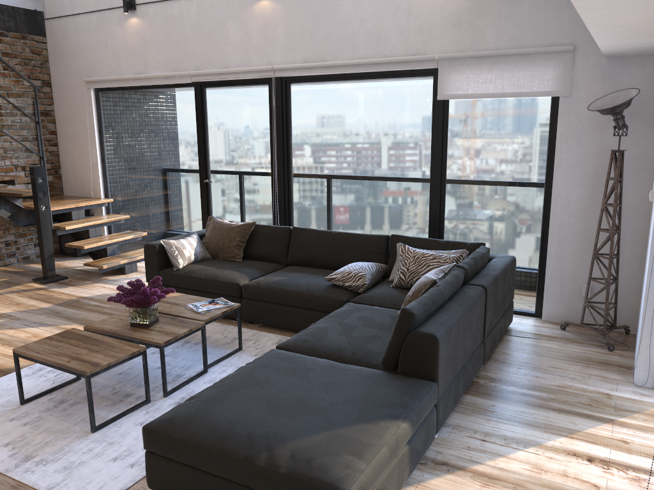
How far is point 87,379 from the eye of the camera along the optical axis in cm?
294

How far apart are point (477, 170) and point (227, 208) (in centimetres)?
273

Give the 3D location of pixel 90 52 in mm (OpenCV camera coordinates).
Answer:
(-2740, -2331, 6558)

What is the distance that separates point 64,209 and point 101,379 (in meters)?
3.40

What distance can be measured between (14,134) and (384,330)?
4.43 metres

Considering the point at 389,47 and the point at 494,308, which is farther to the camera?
the point at 389,47

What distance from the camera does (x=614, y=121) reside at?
154 inches

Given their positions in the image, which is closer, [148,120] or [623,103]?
[623,103]

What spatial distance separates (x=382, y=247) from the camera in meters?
4.72

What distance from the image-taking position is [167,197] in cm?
652

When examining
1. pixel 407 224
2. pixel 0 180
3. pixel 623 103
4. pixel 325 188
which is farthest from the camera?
pixel 0 180

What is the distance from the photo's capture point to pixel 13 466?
8.93ft

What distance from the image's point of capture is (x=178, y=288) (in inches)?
195

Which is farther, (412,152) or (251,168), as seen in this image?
(251,168)

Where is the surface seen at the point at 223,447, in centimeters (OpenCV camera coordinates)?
(-41, 77, 224)

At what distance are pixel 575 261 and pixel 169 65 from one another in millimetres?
4473

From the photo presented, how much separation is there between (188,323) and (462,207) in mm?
2569

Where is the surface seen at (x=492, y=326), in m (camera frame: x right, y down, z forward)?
(1.12, 0.49, 3.85)

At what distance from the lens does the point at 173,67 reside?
602 centimetres

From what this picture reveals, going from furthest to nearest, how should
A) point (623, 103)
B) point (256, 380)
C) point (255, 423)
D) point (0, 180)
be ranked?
point (0, 180)
point (623, 103)
point (256, 380)
point (255, 423)

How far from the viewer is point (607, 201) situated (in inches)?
161

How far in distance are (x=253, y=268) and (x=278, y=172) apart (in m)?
1.20

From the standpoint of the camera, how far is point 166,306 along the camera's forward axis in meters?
3.99
